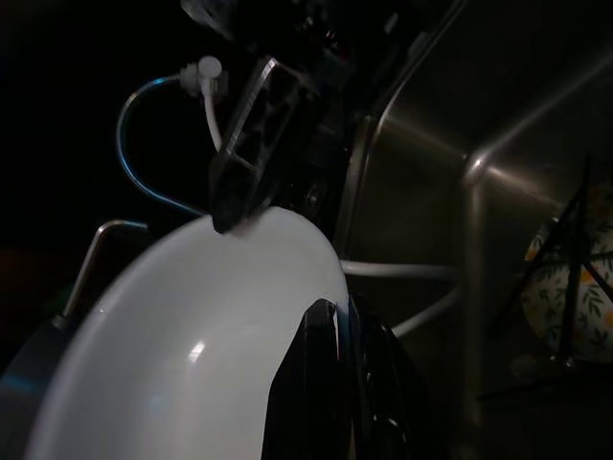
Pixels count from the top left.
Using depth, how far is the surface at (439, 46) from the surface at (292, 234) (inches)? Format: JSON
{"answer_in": 18.1}
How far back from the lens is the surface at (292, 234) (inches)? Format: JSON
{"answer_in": 5.5}
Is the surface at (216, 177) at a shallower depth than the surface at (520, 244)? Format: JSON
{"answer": true}
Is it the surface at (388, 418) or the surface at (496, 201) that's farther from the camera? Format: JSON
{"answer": "surface at (496, 201)"}
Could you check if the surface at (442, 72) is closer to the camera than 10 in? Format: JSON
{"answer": false}
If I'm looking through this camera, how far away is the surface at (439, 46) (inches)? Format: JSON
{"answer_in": 19.5}
